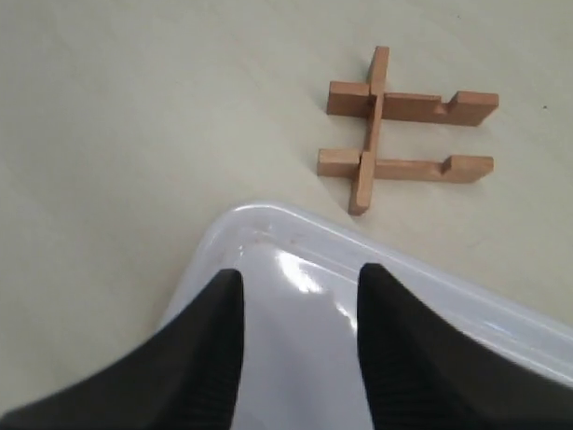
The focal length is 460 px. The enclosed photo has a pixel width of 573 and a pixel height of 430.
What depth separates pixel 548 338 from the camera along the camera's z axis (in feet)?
0.663

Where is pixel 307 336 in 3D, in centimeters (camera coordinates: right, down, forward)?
(1.0, 5.4, 20.8)

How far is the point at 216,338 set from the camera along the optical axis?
3.47 inches

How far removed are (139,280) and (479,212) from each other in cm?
16.1

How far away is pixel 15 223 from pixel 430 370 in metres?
0.213

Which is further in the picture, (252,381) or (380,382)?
(252,381)

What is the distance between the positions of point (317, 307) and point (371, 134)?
8.2cm

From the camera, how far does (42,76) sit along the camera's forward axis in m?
0.235

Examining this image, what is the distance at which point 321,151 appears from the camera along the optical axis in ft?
0.663

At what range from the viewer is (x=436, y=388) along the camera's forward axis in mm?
64

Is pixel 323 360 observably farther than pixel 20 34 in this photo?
No

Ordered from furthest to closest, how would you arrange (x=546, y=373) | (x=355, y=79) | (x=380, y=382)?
1. (x=355, y=79)
2. (x=546, y=373)
3. (x=380, y=382)

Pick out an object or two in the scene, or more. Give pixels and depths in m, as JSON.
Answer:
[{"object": "white tray", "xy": [257, 216], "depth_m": 0.211}, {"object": "wooden lattice puzzle", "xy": [375, 128], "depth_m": 0.205}]

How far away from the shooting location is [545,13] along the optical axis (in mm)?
237

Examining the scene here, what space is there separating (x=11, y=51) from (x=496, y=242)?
260 millimetres

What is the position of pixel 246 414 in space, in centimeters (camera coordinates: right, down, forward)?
(-1.7, 8.5, 20.3)

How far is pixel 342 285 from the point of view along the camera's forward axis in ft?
0.695

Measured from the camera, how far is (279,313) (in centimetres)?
21.0
